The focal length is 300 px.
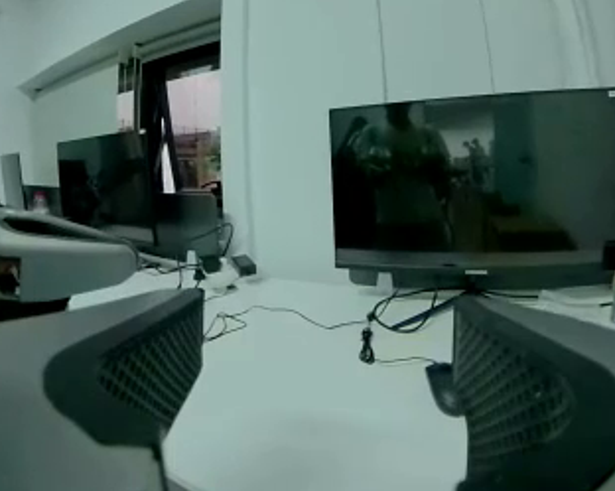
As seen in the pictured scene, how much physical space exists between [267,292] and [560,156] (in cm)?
76.0

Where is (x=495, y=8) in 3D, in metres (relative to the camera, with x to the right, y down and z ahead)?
(0.524, -0.604, 0.541)

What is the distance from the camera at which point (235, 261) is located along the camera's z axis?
2.866 ft

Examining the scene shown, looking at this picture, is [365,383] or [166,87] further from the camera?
[166,87]

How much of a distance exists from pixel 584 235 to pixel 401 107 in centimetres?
45.6

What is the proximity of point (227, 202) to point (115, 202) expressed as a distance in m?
0.393

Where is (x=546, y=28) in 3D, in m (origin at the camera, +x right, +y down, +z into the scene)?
(0.657, -0.530, 0.509)

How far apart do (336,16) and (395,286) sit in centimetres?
79.8

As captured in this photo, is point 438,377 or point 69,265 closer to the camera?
point 69,265

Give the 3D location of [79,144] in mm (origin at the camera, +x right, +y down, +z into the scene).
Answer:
(-881, -325, 943)

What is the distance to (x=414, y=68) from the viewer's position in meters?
0.681

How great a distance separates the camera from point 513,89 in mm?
604

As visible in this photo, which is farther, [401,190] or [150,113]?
[150,113]

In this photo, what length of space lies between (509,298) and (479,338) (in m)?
0.695

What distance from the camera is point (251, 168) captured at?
95.6cm

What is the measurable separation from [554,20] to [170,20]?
1.466 meters

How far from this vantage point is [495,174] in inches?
19.78

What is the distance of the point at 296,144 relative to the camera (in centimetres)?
87.3

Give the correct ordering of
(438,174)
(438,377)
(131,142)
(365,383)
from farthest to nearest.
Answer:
1. (131,142)
2. (438,174)
3. (365,383)
4. (438,377)

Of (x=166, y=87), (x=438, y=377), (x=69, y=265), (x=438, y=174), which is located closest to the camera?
(x=69, y=265)

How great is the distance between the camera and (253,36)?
821 mm

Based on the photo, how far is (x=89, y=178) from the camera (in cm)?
96.3

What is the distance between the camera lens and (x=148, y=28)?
1042mm
